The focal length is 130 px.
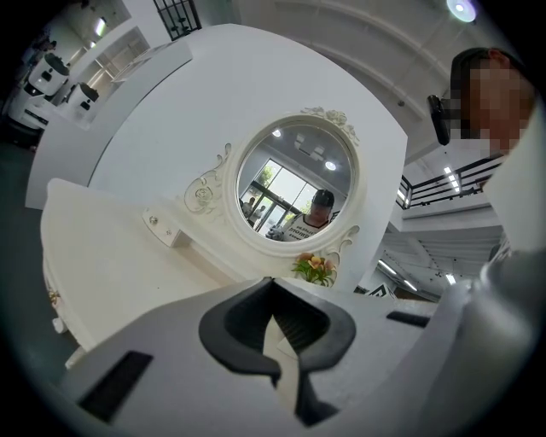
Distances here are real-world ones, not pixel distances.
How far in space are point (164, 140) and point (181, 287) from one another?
0.697 meters

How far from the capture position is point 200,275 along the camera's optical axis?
1.074ft

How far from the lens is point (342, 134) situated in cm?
48.7

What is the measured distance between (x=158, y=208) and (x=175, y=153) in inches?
12.19

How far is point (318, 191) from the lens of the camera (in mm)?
504

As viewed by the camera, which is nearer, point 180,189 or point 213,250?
point 213,250

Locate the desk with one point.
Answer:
(111, 257)

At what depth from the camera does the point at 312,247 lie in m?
0.426

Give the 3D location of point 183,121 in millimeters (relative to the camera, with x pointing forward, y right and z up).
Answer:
(491, -459, 494)

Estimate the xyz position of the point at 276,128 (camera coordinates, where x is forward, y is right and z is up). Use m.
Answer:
(0.512, 0.018, 0.401)

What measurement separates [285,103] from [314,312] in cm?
74.3

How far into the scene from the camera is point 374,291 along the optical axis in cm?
23.5

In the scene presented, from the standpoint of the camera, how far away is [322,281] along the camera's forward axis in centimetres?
34.4

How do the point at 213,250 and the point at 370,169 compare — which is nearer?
the point at 213,250

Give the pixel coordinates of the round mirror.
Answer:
[295,187]

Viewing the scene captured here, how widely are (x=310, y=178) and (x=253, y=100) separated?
0.488 metres

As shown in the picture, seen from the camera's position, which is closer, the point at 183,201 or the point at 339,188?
the point at 183,201

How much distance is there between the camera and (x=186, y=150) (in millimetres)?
465

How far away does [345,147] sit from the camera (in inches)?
19.82
